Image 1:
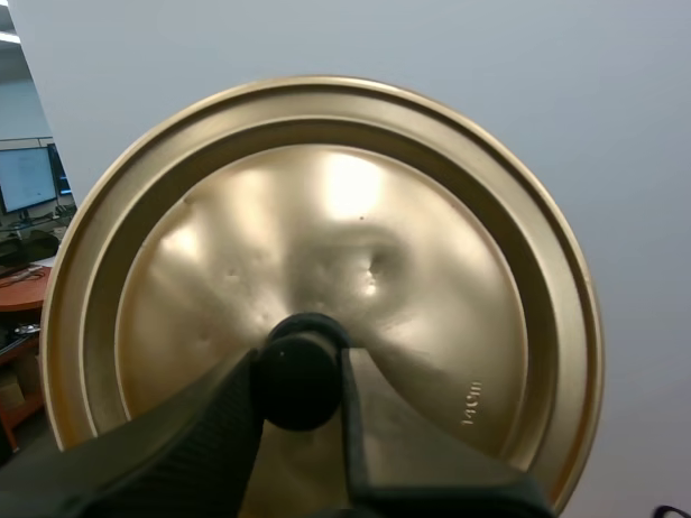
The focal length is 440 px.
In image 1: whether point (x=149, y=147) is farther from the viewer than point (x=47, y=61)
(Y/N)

N

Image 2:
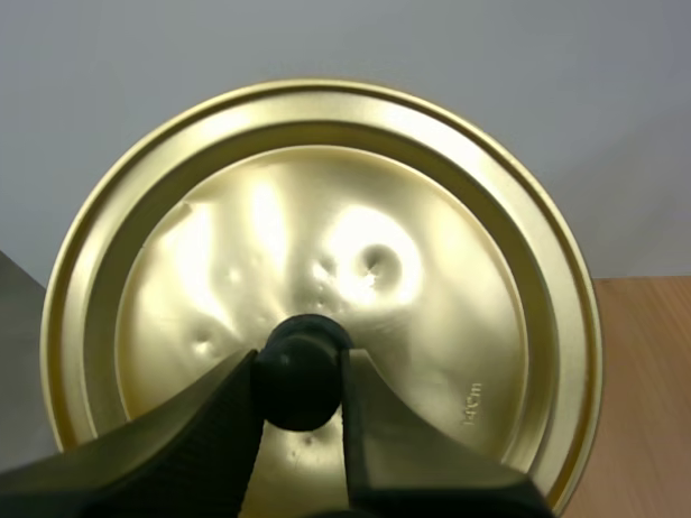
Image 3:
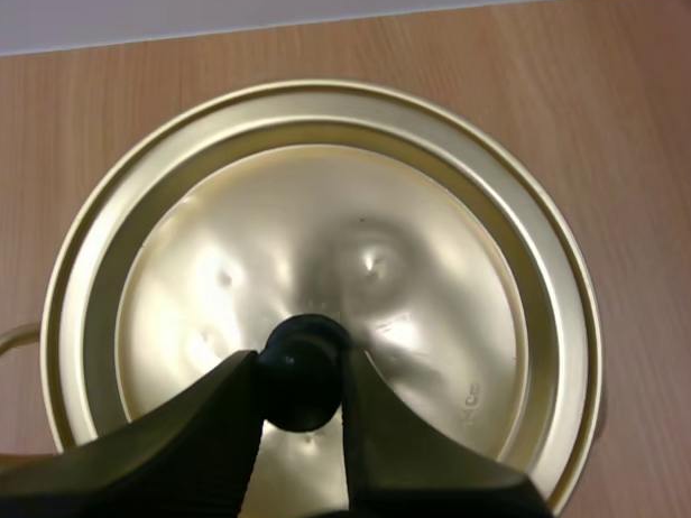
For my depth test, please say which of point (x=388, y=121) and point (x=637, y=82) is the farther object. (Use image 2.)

point (x=637, y=82)

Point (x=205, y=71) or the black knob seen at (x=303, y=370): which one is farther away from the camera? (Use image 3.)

point (x=205, y=71)

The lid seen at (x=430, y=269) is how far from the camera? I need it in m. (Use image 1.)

about 0.145 m

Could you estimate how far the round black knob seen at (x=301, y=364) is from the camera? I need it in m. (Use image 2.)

about 0.117 m

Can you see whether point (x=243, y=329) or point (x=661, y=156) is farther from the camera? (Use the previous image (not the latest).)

point (x=661, y=156)

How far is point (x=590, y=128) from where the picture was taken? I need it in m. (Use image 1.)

about 0.391 m

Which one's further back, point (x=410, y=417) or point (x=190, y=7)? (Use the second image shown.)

point (x=190, y=7)

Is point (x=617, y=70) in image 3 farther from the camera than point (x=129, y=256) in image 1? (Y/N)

Y

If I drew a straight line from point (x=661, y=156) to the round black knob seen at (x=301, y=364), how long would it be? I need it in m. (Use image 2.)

about 0.387 m

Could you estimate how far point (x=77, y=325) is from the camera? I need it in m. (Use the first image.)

about 0.145 m

